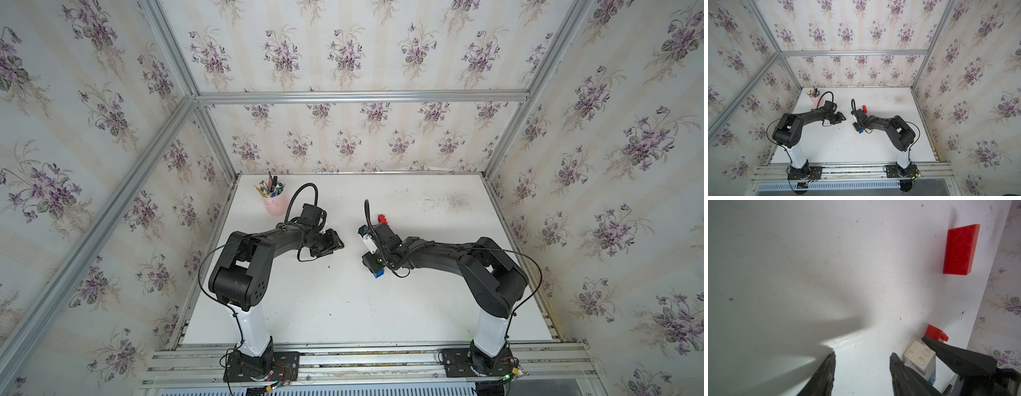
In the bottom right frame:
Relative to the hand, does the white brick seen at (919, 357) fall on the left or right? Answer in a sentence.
The lateral correction needed for the white brick seen at (919, 357) is to the right.
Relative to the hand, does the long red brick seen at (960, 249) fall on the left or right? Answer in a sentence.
The lateral correction needed for the long red brick seen at (960, 249) is to the right.
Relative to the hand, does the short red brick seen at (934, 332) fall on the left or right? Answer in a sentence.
The lateral correction needed for the short red brick seen at (934, 332) is to the right.
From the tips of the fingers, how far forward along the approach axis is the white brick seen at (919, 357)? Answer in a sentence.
The along-axis distance from the fingertips to the white brick seen at (919, 357) works out to 4.3 cm.
